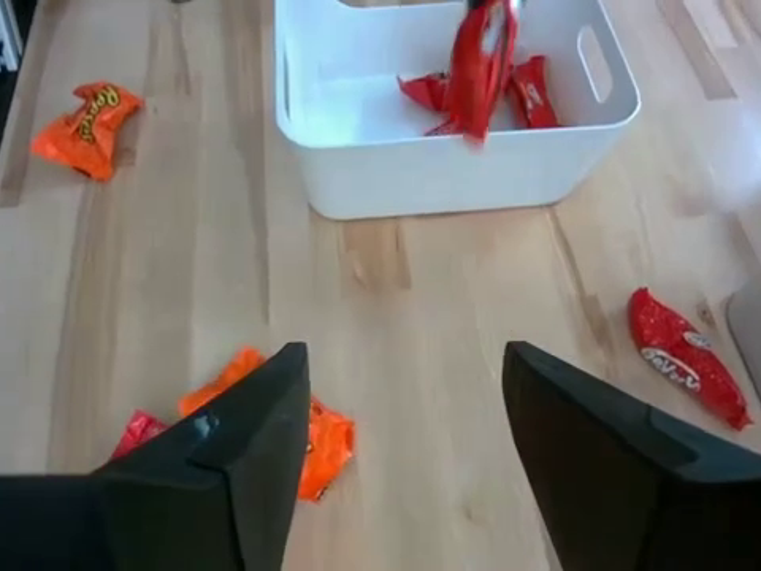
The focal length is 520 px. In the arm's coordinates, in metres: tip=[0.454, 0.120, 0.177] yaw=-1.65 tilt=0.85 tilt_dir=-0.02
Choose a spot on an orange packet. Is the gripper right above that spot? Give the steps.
Orange packet: pixel (76, 140)
Where the gripper would land: (413, 480)
Gap right in the picture: about -0.215 m
Gap up in the picture: about 0.206 m
Picture right, in the arm's axes = (cos(yaw), sin(yaw)) = (cos(-1.65), sin(-1.65)) = (-0.079, -0.997)
Picture up, in the arm's axes = (-sin(yaw), cos(yaw)) = (0.997, -0.079)
Move = gap right * picture right + gap up * picture up = -0.215 * (-0.079, -0.997) + 0.206 * (0.997, -0.079) = (0.222, 0.198) m
Target = tip + move = (0.454, 0.120) + (0.222, 0.198) = (0.676, 0.318) m
Length of the move = sqrt(0.222^2 + 0.198^2) = 0.297 m
Lined up (within 0.02 m)? 0.297 >= 0.02, so no
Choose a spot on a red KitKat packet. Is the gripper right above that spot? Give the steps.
Red KitKat packet: pixel (671, 343)
Where the gripper would land: (413, 480)
Gap right in the picture: about 0.143 m
Gap up in the picture: about 0.069 m
Picture right, in the arm's axes = (cos(yaw), sin(yaw)) = (cos(-1.65), sin(-1.65)) = (-0.079, -0.997)
Picture up, in the arm's axes = (-sin(yaw), cos(yaw)) = (0.997, -0.079)
Move = gap right * picture right + gap up * picture up = 0.143 * (-0.079, -0.997) + 0.069 * (0.997, -0.079) = (0.057, -0.148) m
Target = tip + move = (0.454, 0.120) + (0.057, -0.148) = (0.511, -0.028) m
Length of the move = sqrt(0.057^2 + (-0.148)^2) = 0.159 m
Lined up (within 0.02 m)? 0.159 >= 0.02, so no
